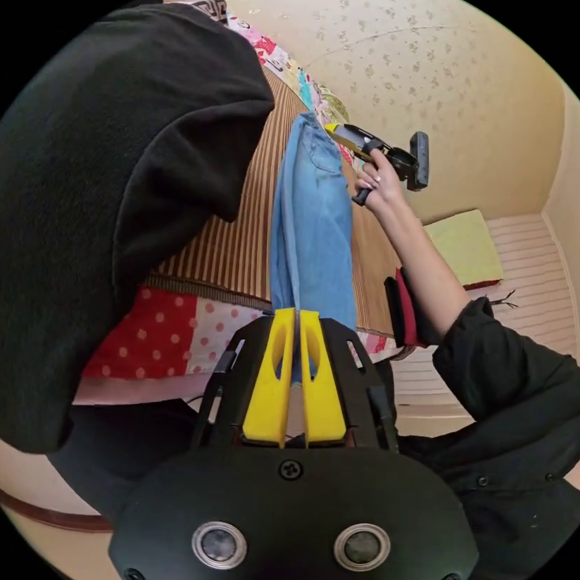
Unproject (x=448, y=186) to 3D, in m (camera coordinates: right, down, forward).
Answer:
(1.845, -1.314, 1.742)

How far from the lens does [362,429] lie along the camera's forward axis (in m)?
0.055

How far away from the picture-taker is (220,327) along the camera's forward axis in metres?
0.224

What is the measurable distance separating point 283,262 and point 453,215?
3.154 m

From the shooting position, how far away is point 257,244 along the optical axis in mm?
289

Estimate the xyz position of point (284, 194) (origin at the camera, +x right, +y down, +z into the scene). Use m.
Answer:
(-0.011, -0.177, 0.349)

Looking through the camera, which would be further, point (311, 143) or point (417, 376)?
point (417, 376)

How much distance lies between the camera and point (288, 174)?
0.383m

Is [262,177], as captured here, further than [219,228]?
Yes

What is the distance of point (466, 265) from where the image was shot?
75.79 inches

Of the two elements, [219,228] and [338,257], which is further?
[338,257]

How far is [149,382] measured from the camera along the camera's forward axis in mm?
158

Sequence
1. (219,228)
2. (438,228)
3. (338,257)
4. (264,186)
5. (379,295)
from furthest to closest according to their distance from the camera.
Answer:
1. (438,228)
2. (379,295)
3. (338,257)
4. (264,186)
5. (219,228)

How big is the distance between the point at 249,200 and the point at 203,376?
10.28 inches

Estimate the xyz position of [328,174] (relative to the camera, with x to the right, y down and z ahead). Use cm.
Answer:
(11.7, -37.0, 57.6)

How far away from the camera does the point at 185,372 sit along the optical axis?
19.3cm

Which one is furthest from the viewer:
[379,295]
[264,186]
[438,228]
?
[438,228]

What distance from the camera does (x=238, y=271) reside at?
253mm

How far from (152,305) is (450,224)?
10.414 ft

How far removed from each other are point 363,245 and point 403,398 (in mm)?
2770

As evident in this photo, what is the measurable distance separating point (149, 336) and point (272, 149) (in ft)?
1.414

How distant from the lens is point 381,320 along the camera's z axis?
0.711 m

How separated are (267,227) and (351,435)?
30.9 cm
